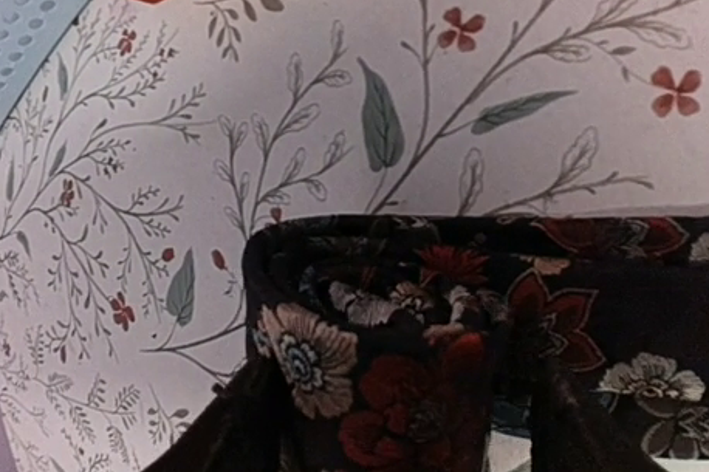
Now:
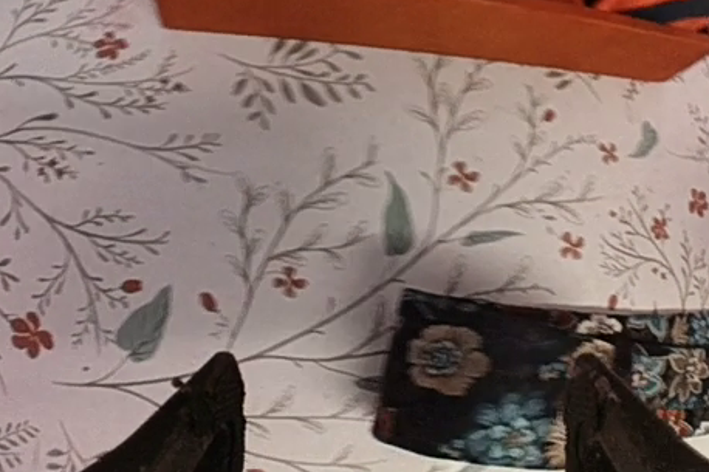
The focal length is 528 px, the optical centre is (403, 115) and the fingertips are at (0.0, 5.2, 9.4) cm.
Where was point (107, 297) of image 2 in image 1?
[156, 269]
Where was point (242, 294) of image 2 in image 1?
[242, 246]
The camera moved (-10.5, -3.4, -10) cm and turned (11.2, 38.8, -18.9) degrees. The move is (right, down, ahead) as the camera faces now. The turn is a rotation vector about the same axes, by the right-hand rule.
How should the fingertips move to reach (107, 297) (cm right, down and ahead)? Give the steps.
In image 1: (156, 269)
Lens distortion: large, but it has little effect on this depth
With the camera's turn undone = (156, 269) rotated by (-11.2, -38.8, 18.9) degrees = (-951, 338)
Shift in x = -951 - 107 = -1058 px
Pixels from centre = -951 - 403 = -1354 px
Depth = (focal length * move right - pixels from centre * move ahead) / shift = (528 * (-10.5) - (-1354) * (-10)) / (-1058) = (-5544 - 13540) / (-1058) = -19084 / (-1058) = 18.0 cm
Right of the camera ≈ -11.8 cm
Down from the camera ≈ 7.3 cm
Offset = (right, down, depth) - fingertips = (-11.8, 7.3, 18.0) - (0.0, 5.2, 9.4) = (-11.8, 2.1, 8.6) cm
Would the fingertips close on that exact spot? no
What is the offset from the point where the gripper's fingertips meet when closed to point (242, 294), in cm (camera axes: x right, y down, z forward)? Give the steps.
In image 1: (242, 246)
Lens distortion: large, but it has little effect on this depth
With the camera's turn undone = (242, 246) rotated by (-11.2, -38.8, 18.9) degrees = (-539, 310)
Shift in x = -539 - 242 = -781 px
Pixels from centre = -539 - 403 = -942 px
Depth = (focal length * move right - pixels from centre * move ahead) / shift = (528 * (-10.5) - (-942) * (-10)) / (-781) = (-5544 - 9420) / (-781) = -14964 / (-781) = 19.2 cm
Right of the camera ≈ -6.3 cm
Down from the camera ≈ 7.0 cm
Offset = (right, down, depth) - fingertips = (-6.3, 7.0, 19.2) - (0.0, 5.2, 9.4) = (-6.3, 1.8, 9.8) cm
Would the fingertips close on that exact spot? no
